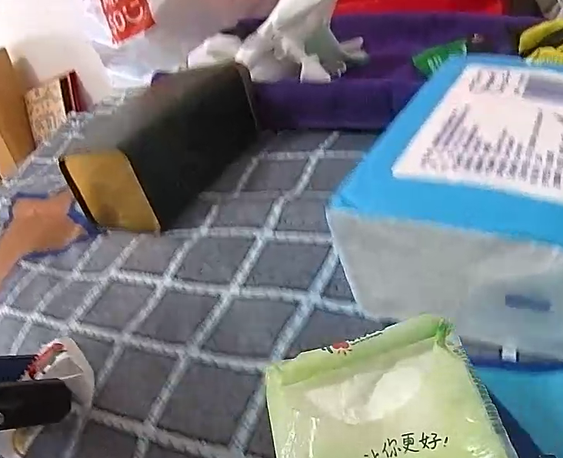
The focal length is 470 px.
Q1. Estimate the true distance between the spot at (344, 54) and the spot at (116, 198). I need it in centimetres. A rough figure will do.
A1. 23 cm

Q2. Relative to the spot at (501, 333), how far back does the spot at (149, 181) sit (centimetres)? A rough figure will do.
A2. 12 cm

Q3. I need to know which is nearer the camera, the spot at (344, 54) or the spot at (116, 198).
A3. The spot at (116, 198)

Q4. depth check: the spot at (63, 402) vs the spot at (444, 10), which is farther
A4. The spot at (444, 10)

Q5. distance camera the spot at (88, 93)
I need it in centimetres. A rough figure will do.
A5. 89 cm

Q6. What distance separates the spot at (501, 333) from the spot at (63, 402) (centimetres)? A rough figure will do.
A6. 18 cm

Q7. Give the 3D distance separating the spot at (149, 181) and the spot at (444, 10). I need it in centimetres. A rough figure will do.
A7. 34 cm

